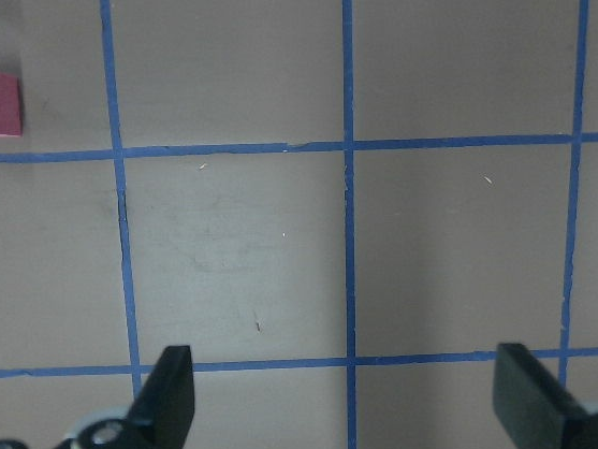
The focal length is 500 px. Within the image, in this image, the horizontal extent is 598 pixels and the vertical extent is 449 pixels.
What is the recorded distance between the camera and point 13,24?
50.5 centimetres

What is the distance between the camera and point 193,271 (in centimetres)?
54.7

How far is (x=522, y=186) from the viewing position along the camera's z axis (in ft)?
1.75

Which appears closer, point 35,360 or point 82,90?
point 82,90

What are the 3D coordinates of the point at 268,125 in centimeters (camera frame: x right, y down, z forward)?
(-3.1, -10.3, 52.3)

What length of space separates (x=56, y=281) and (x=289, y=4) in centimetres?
38.2

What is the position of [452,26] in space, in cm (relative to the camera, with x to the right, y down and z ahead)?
(15.6, -20.1, 50.8)

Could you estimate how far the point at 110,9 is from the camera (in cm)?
50.4

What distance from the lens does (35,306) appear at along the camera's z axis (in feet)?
1.81

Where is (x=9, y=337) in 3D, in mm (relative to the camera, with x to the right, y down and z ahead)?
(-321, 125, 557)

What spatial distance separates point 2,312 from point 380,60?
1.599 feet

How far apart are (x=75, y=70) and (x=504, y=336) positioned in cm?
53.9

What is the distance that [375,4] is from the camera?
505mm

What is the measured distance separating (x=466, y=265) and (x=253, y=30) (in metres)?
0.33

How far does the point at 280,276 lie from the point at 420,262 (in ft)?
0.50

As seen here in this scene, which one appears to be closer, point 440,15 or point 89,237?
point 440,15

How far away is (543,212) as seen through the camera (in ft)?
1.77

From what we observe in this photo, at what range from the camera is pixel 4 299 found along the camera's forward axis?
55.0cm

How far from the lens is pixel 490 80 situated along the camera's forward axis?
516 mm

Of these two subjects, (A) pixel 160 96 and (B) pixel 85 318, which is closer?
(A) pixel 160 96

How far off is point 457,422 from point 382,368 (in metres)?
0.11
